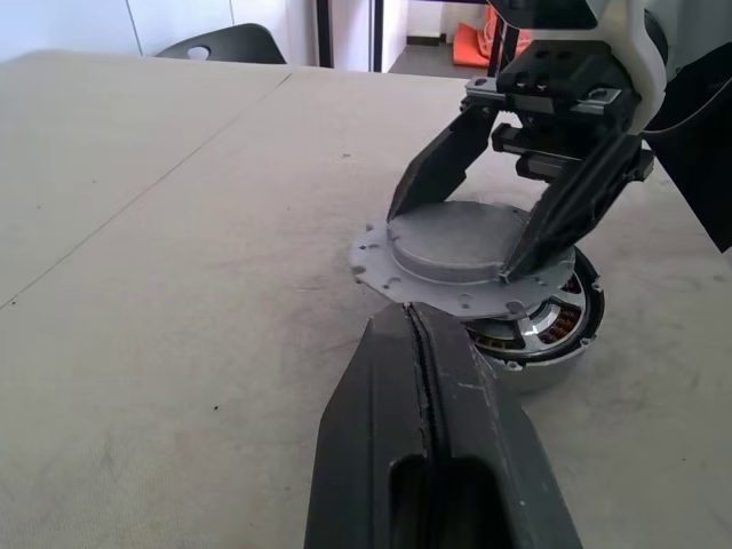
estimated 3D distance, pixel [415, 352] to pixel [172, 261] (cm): 21.6
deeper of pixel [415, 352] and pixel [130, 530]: pixel [130, 530]
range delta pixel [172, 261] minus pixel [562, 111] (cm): 7.7
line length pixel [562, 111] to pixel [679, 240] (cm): 16.3
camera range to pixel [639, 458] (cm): 16.4
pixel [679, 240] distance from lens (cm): 27.6
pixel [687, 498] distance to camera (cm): 15.2
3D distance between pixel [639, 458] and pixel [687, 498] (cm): 1.8
